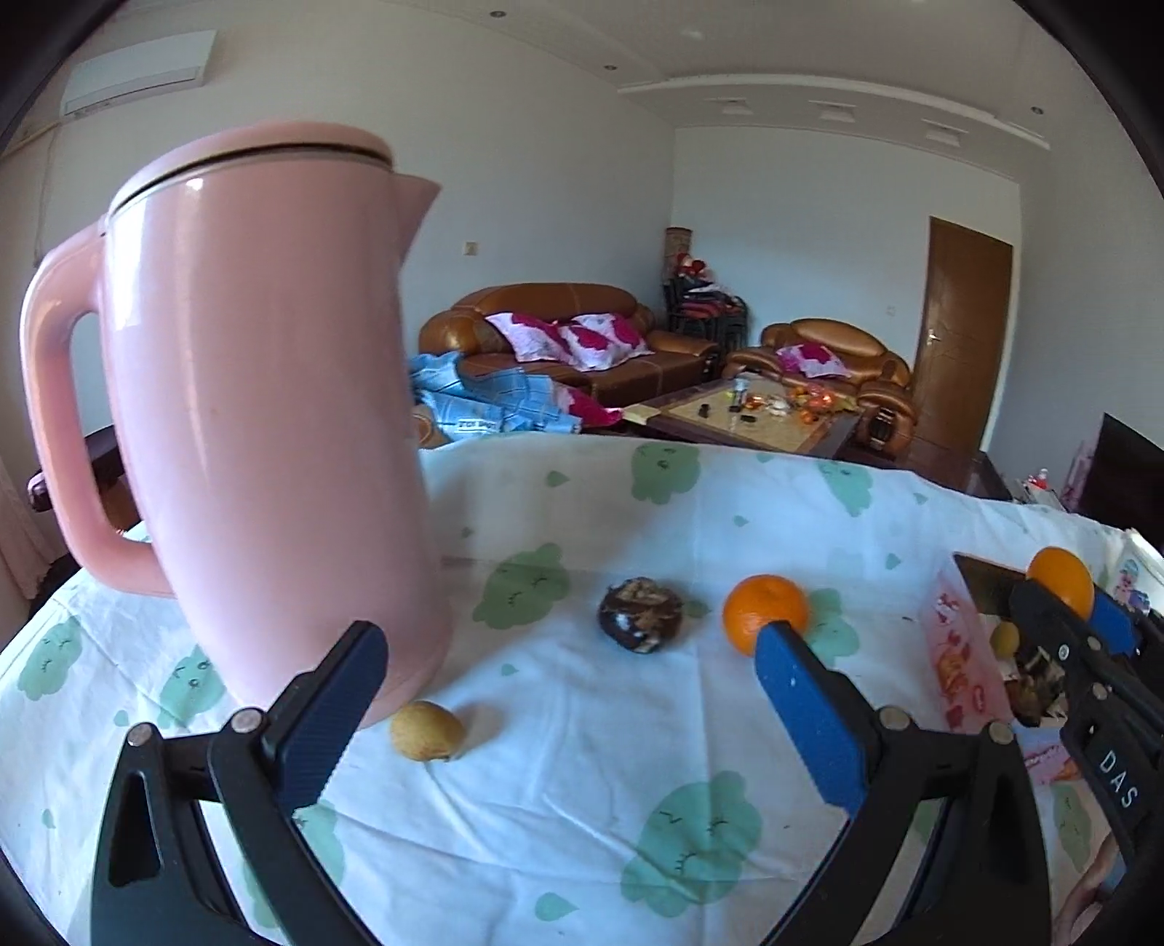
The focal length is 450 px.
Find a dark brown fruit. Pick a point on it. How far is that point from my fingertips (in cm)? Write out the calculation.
Where the fingertips would meet: pixel (567, 614), depth ≈ 13.1 cm
Dark brown fruit: pixel (641, 613), depth ≈ 20.8 cm
Forward = object depth − fingertip depth = 20.8 − 13.1 = 7.7 cm
Right of the fingertips ≈ 3.5 cm
Down from the fingertips ≈ 2.1 cm
Distance = √(forward² + right² + down²) = √(7.7² + 3.5² + 2.1²) = 8.7 cm
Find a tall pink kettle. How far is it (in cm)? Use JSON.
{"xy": [268, 407], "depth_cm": 10.8}
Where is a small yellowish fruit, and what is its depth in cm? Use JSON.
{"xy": [428, 730], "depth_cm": 14.7}
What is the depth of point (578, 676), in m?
0.20
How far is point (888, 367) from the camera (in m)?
2.83
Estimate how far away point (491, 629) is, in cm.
22.4
